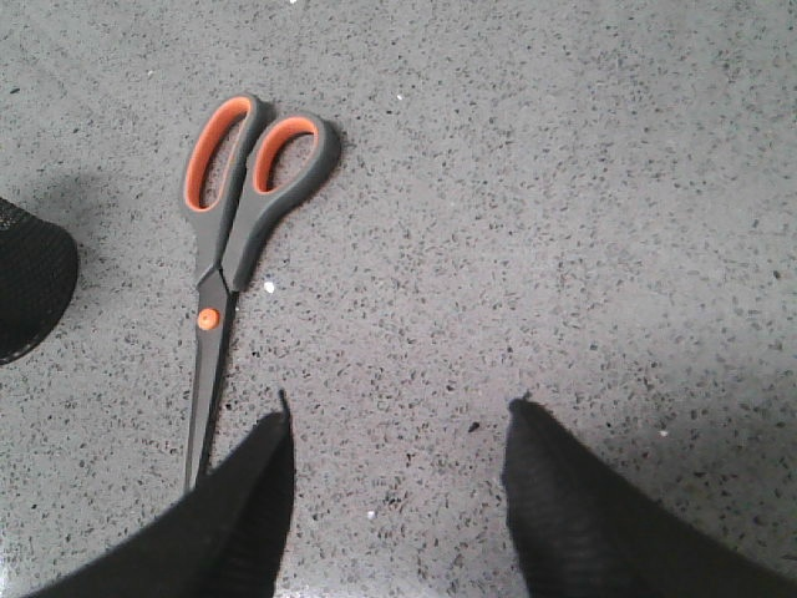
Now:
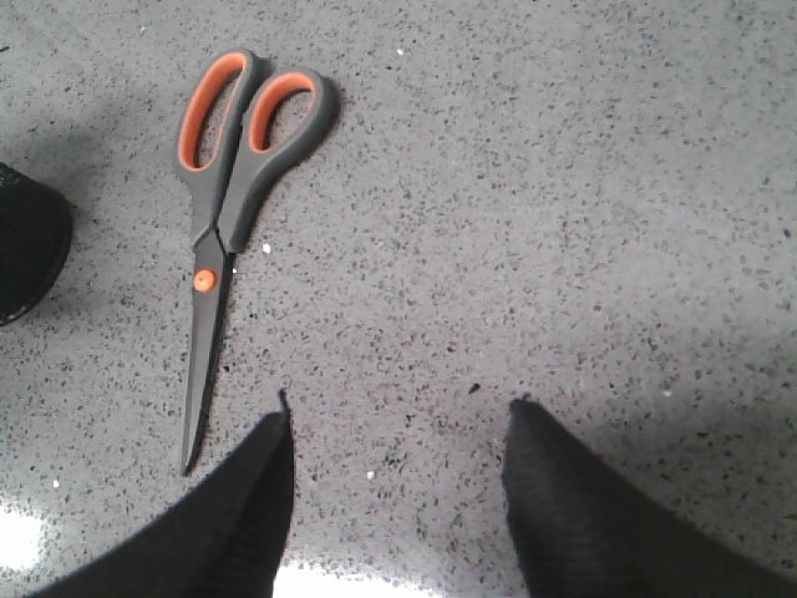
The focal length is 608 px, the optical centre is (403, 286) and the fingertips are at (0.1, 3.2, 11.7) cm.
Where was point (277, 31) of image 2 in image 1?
[280, 76]
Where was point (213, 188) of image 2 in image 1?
[217, 228]
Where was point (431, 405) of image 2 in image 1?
[431, 444]
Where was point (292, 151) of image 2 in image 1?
[294, 192]
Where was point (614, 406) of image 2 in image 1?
[612, 446]
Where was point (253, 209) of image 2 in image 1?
[256, 249]
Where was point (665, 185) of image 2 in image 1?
[658, 227]
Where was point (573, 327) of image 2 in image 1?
[570, 366]
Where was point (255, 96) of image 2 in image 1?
[260, 139]
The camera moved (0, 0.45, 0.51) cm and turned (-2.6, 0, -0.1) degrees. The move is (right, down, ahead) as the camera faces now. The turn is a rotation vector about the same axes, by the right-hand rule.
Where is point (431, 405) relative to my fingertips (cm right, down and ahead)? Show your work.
Same point in image 1: (431, 444)
Lens distortion: small, but the point shifts too little to triangulate reliably
Depth: about 22.6 cm
Right of the camera = (x - centre x) * depth / focal length = (431 - 403) * 22.6 / 608 = 1.0 cm
Down from the camera = (y - centre y) * depth / focal length = (405 - 286) * 22.6 / 608 = 4.4 cm
Offset = (right, down, depth) - fingertips = (1.0, 4.4, 22.6) - (0.1, 3.2, 11.7) = (0.9, 1.2, 10.9) cm
If I closed now, would that point be between the fingertips? no
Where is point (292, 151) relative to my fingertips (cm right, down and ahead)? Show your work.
Same point in image 1: (294, 192)
Lens distortion: small
Without the rotation = (294, 192) rotated by (2.6, 0, 0.1) degrees = (293, 163)
Disparity in y = 163 - 151 = 12 px
Pixels from centre = 163 - 286 = -123 px
Depth = (focal length * move down - pixels from centre * move ahead) / disparity = (608 * 0.45 - (-123) * 0.51) / 12 = (273.6 - (-62.73)) / 12 = 336.33 / 12 = 28.0 cm
Right of the camera = (x - centre x) * depth / focal length = (292 - 403) * 28.0 / 608 = -5.1 cm
Down from the camera = (y - centre y) * depth / focal length = (151 - 286) * 28.0 / 608 = -6.2 cm
Offset = (right, down, depth) - fingertips = (-5.1, -6.2, 28.0) - (0.1, 3.2, 11.7) = (-5.2, -9.4, 16.3) cm
If I closed now, would that point be between the fingertips? no
